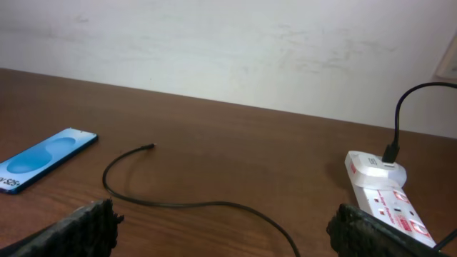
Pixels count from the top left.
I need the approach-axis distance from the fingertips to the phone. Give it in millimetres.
Roughly 216 mm.
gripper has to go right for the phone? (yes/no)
No.
